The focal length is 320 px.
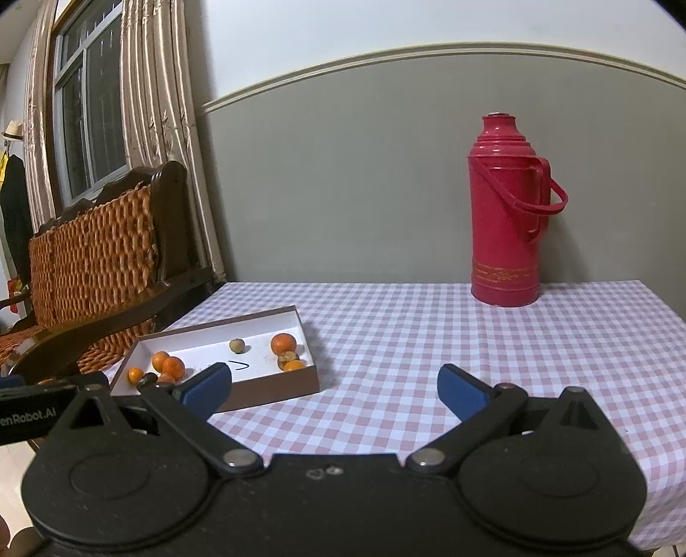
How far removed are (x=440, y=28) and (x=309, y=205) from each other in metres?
0.574

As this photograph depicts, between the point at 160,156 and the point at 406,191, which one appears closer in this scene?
the point at 406,191

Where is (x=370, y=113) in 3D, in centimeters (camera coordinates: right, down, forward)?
(8.1, -41.2, 66.1)

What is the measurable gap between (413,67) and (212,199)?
0.681 m

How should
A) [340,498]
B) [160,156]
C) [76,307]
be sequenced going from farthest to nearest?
1. [76,307]
2. [160,156]
3. [340,498]

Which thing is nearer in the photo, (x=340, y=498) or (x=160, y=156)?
(x=340, y=498)

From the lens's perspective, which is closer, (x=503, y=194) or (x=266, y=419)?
(x=266, y=419)

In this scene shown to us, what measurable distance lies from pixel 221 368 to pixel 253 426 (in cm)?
29.4

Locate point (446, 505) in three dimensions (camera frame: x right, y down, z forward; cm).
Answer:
(1.9, 3.6, 4.3)

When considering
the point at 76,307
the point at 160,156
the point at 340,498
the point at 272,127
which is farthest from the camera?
the point at 76,307

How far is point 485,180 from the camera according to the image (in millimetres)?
508

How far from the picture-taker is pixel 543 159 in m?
0.426

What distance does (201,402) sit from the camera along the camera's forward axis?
0.101 metres

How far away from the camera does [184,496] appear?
4.2cm

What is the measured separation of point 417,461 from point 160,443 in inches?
2.12

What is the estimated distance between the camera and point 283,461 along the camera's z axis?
0.185ft

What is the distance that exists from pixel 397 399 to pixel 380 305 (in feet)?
0.960

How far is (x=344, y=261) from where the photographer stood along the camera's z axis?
2.701 ft

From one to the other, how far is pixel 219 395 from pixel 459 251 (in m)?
0.692

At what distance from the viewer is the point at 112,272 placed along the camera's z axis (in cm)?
87.5

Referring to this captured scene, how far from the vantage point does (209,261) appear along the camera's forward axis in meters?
0.928

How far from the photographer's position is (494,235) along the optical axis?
0.535 m

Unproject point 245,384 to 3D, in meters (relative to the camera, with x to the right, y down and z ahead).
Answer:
(-0.117, 0.121, 0.393)
